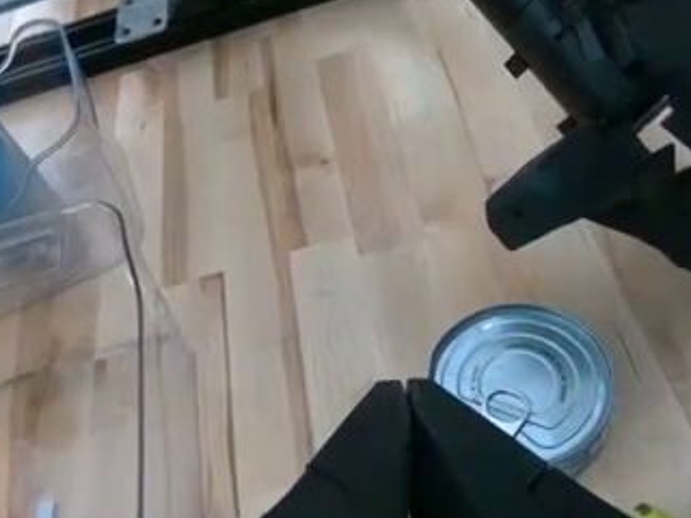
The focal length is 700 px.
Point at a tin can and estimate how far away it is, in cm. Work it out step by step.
Position in the image: (521, 363)
Edge pixels: (464, 320), (607, 424)
Size in the image = sqrt((607 - 464)**2 + (424 - 320)**2) = 177 px
Real size ~ 8.3 cm
Distance = focal length * real size / size in the image = 700 * 8.3 / 177 = 32.8 cm
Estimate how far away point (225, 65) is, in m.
0.596
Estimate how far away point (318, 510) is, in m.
0.065
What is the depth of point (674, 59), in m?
0.282
